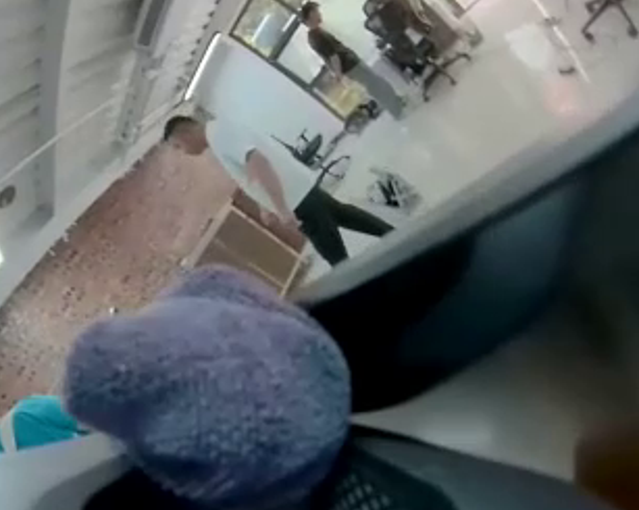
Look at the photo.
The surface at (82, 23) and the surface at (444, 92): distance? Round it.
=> About 324 cm
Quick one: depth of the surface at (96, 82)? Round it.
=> About 232 cm
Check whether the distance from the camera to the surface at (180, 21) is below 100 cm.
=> No
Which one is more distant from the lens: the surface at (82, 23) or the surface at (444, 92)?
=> The surface at (444, 92)
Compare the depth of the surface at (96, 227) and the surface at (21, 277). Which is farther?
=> The surface at (96, 227)
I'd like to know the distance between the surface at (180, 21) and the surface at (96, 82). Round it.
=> About 102 cm
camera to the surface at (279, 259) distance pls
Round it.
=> About 284 cm
